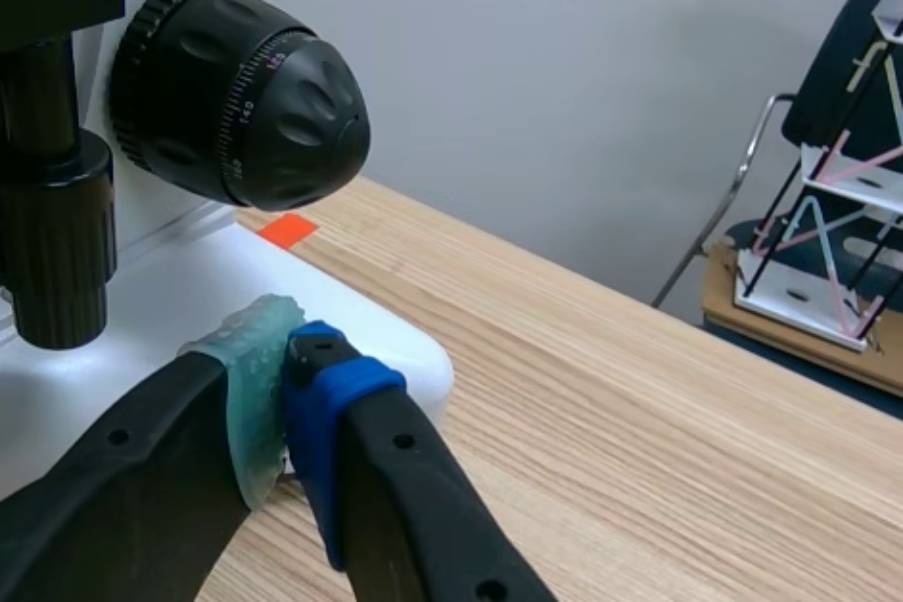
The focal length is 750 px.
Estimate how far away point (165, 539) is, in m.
0.095
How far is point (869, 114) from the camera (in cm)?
78.9
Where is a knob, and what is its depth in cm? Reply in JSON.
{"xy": [238, 94], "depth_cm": 18.7}
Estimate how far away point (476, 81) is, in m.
1.121
